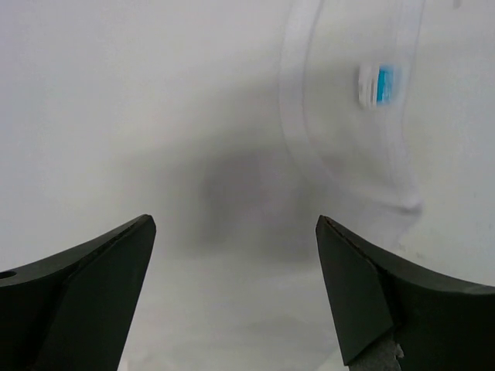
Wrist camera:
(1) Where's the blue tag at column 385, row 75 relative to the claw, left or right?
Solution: right
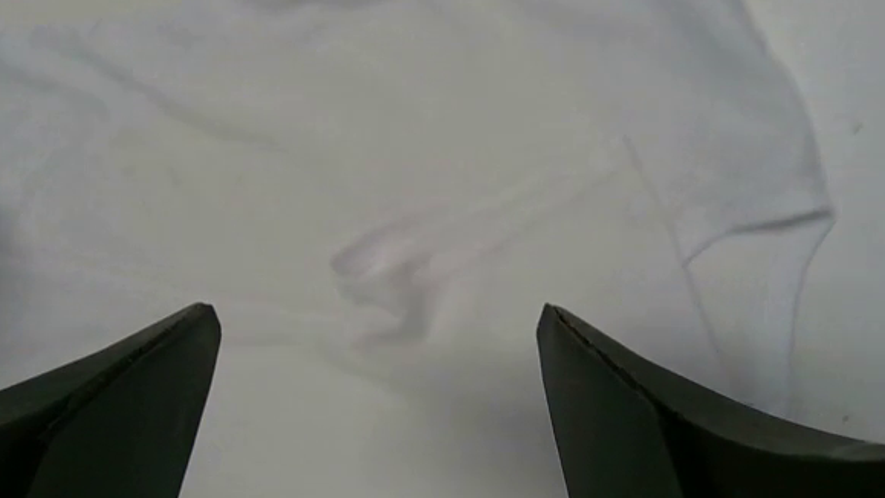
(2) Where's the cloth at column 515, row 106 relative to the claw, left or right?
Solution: right
